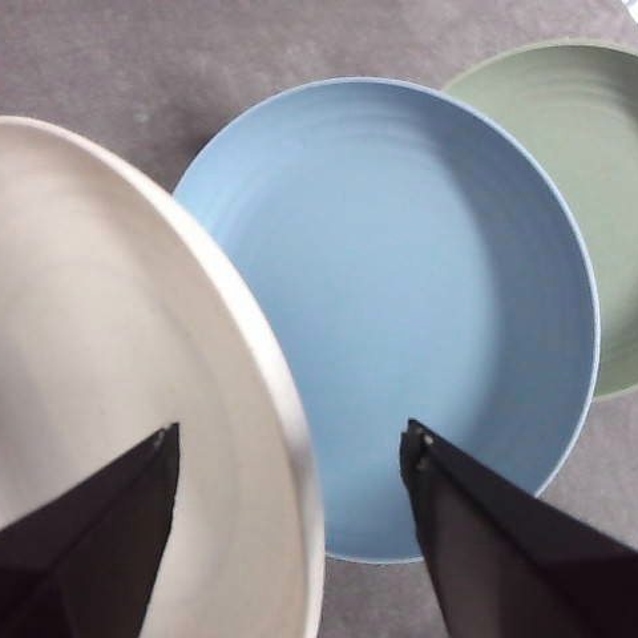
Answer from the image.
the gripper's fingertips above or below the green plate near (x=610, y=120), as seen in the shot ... below
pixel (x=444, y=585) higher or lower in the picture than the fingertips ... lower
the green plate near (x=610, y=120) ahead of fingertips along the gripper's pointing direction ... 24 cm
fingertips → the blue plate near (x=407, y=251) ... 15 cm
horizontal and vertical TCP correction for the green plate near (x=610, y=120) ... 18 cm to the right, then 6 cm up
